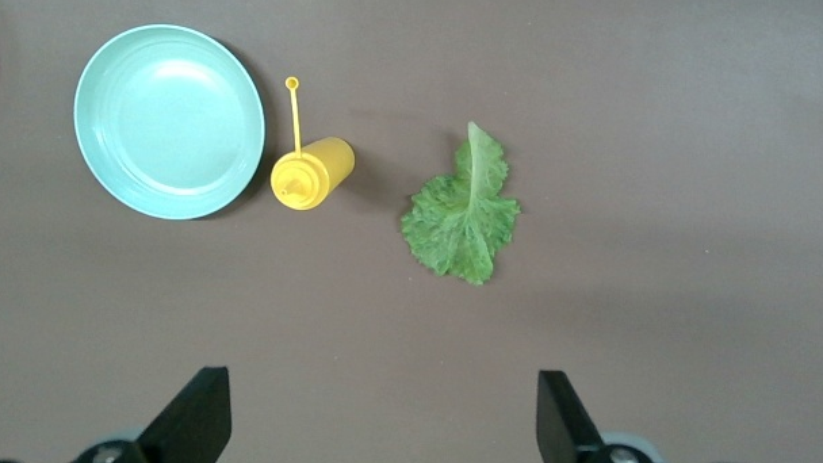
> Tell me how far the end effector's fingertips are from the leaf. Answer in m. Number only.
0.389
